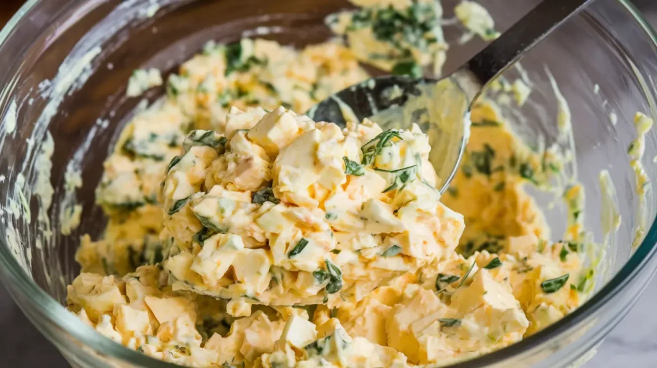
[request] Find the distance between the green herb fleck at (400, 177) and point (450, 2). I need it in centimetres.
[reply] 12 cm or so.
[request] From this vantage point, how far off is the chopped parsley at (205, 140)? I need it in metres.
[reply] Roughly 0.28 m from the viewpoint.
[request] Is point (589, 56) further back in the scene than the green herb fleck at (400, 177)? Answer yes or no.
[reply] yes
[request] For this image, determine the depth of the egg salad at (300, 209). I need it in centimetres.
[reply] 25 cm or so.
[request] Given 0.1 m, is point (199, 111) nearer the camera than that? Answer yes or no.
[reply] no
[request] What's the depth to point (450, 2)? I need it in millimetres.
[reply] 357 mm, roughly.
